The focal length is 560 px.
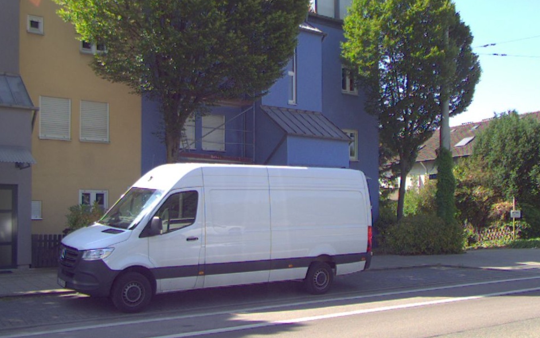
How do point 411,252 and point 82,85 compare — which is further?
point 411,252

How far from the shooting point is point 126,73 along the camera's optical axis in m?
15.5

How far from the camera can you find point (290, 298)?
1101 cm

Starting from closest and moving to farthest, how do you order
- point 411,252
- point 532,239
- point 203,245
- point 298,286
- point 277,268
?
1. point 203,245
2. point 277,268
3. point 298,286
4. point 411,252
5. point 532,239

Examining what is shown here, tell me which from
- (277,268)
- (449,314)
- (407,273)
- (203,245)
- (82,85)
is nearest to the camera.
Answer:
(449,314)

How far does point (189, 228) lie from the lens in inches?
405

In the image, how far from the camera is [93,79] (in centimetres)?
1777

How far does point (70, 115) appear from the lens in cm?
1726

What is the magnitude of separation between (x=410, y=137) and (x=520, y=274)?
8791 millimetres

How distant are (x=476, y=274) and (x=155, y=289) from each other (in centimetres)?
928

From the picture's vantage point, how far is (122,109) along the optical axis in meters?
18.3

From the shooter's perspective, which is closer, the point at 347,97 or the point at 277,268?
the point at 277,268

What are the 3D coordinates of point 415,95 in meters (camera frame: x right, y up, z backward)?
(5.41, 2.62, -21.98)

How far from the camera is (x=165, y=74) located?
48.6 feet

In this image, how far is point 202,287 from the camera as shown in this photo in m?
11.8

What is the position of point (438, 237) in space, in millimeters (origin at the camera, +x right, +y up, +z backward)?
(6214, -2474, -21542)

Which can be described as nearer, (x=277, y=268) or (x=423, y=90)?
(x=277, y=268)

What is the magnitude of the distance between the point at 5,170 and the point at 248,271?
694 centimetres

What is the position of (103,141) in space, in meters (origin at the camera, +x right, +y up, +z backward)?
(-5.39, 0.86, -17.85)

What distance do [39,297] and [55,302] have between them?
52cm

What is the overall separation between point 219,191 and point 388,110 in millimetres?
12973

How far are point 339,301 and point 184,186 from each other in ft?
11.3

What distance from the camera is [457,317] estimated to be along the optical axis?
26.4ft
